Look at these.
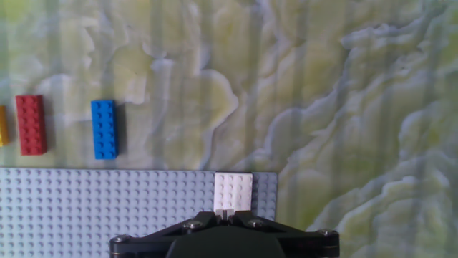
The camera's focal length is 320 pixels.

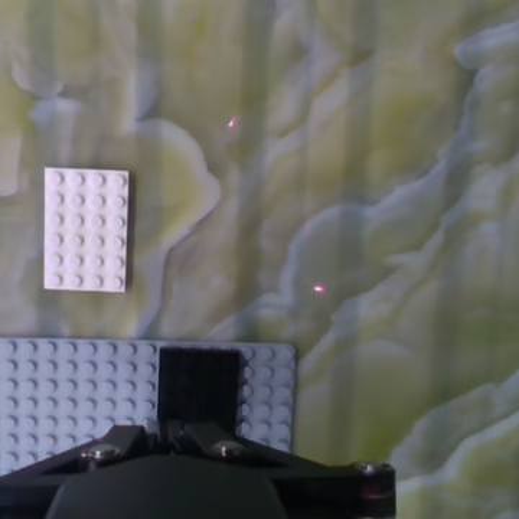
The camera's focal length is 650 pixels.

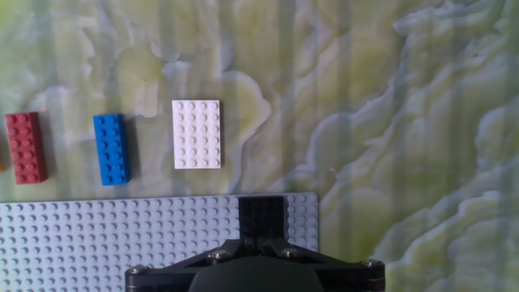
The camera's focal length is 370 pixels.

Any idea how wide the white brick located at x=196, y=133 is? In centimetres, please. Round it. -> 3cm
